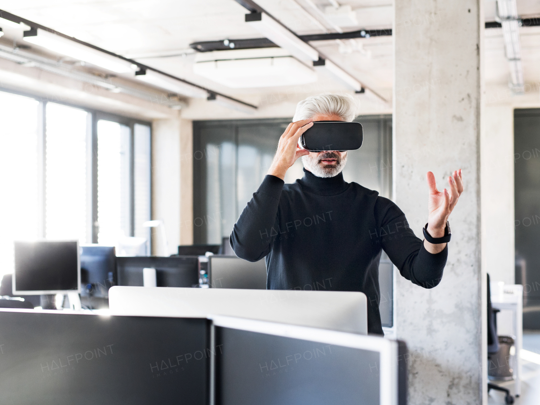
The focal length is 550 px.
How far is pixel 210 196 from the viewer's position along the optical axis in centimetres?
800

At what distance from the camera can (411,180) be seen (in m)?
2.72

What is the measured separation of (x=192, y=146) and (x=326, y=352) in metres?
7.28

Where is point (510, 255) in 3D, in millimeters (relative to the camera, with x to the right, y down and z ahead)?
(2956, 653, 6806)

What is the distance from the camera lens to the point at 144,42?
16.0ft

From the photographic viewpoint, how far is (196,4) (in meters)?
3.92

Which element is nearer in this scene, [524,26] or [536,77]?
[524,26]

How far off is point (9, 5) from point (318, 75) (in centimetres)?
340

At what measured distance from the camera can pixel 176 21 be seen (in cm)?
430

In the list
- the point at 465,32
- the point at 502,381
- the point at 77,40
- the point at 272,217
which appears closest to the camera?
the point at 272,217

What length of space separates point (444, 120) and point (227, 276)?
1.53 m

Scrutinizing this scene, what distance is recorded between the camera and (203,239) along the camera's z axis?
7994 millimetres

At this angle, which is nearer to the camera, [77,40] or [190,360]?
[190,360]

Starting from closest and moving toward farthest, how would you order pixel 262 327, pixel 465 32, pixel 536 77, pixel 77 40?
pixel 262 327, pixel 465 32, pixel 77 40, pixel 536 77

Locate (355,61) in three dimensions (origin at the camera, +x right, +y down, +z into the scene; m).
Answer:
(0.87, -1.44, 5.65)

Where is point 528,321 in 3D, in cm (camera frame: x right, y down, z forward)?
(325, 150, 697)

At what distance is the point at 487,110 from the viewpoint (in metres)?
6.81

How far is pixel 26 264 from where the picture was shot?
3.66 meters

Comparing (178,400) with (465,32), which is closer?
(178,400)

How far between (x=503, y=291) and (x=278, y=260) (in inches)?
160

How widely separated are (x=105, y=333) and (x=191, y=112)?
6898mm

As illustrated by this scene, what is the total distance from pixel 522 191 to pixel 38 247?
5782mm

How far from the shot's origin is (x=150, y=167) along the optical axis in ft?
25.3
